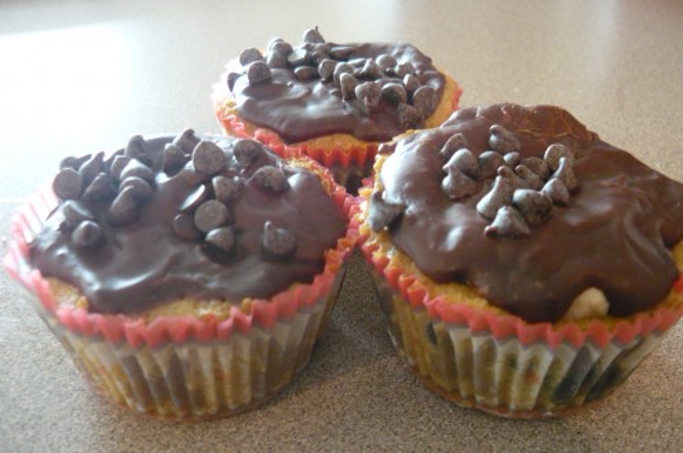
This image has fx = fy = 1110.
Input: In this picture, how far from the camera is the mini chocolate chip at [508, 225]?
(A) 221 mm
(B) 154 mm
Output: (A)
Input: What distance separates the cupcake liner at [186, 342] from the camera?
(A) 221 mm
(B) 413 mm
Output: (A)
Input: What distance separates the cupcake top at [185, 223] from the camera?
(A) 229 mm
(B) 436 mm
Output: (A)
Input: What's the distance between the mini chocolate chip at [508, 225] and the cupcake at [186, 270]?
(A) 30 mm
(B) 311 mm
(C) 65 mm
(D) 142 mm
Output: (C)
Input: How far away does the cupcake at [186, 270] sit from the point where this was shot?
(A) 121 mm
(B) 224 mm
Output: (B)
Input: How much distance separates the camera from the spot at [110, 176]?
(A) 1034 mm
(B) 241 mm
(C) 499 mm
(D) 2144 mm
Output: (B)
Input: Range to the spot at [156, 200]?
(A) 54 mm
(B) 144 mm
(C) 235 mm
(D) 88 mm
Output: (C)
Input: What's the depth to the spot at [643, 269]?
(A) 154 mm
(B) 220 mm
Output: (B)
